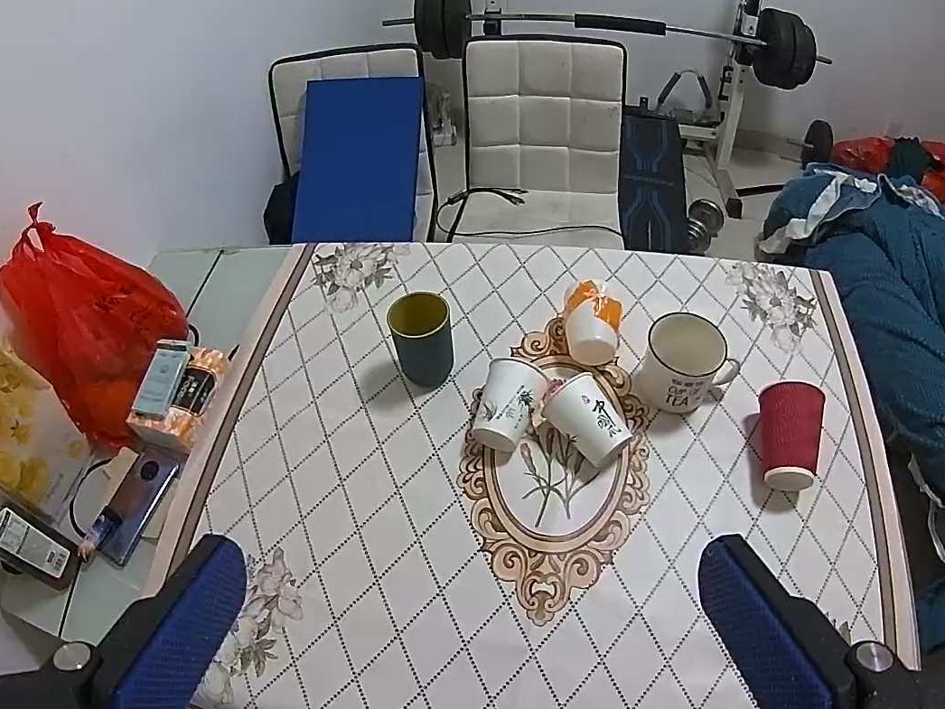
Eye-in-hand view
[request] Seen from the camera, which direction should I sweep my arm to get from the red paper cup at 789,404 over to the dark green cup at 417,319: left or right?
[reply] left
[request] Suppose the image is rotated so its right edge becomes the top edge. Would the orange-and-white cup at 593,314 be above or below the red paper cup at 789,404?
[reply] below
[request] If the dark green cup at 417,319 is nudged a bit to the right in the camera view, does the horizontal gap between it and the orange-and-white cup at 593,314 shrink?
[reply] yes
